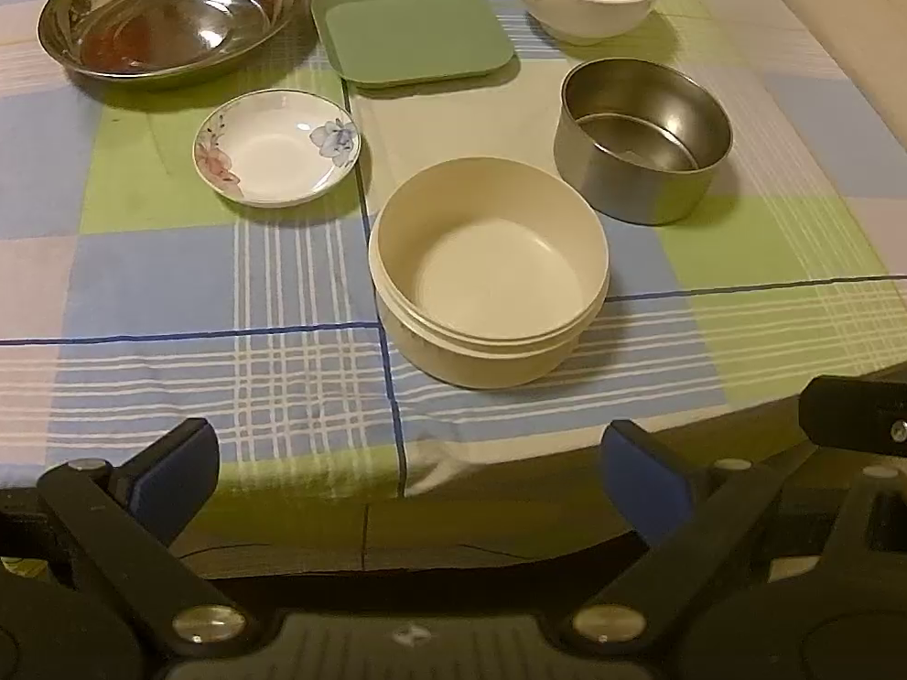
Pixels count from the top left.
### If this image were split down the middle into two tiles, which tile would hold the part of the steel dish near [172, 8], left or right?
left

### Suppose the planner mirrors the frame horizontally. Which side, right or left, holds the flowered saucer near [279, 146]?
right

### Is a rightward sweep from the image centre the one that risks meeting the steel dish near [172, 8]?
no

